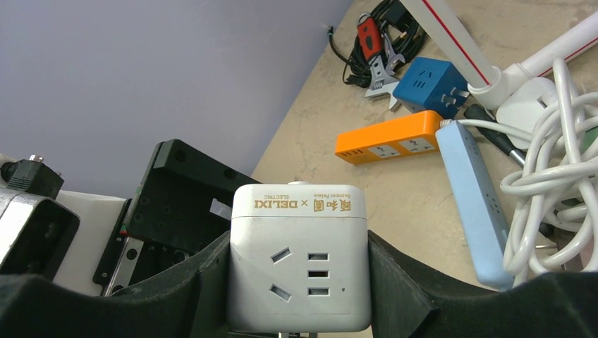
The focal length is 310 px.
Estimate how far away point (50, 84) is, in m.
0.55
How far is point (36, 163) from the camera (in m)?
0.14
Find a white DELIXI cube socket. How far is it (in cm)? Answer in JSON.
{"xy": [300, 264], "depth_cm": 11.0}
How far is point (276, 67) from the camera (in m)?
0.71
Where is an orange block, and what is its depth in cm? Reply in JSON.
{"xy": [401, 137], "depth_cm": 37.6}
